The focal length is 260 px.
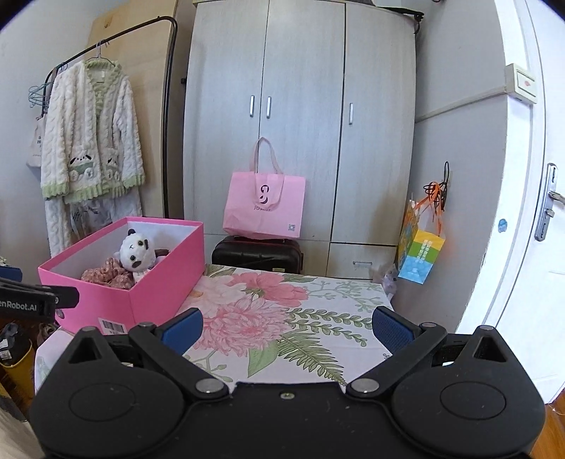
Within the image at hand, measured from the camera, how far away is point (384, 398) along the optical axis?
52mm

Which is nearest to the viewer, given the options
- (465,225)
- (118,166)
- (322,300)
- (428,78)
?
(322,300)

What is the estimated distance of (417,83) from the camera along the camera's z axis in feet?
3.197

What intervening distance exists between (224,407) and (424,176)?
3.795 ft

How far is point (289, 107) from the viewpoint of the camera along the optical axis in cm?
100.3

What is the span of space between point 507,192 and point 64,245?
155.4cm

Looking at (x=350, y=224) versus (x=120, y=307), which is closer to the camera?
(x=120, y=307)

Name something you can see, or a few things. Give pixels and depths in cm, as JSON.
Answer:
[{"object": "black suitcase", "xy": [257, 252], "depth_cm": 102.3}, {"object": "pink tote bag", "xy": [264, 207], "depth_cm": 104.4}, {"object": "desk", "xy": [283, 311], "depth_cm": 44.9}]

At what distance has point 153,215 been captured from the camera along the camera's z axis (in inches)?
51.55

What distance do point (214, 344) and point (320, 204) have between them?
3.000 ft

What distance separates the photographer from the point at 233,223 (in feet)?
3.428

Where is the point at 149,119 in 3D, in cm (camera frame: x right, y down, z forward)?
(-71.1, -68.5, 110.4)

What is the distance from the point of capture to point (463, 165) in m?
0.665

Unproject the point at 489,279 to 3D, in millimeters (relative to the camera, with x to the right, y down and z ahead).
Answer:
(553, 76, 557)

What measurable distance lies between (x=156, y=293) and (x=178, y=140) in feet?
3.975

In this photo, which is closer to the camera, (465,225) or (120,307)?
(120,307)

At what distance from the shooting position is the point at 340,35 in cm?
85.8

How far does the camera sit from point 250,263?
1.021 m
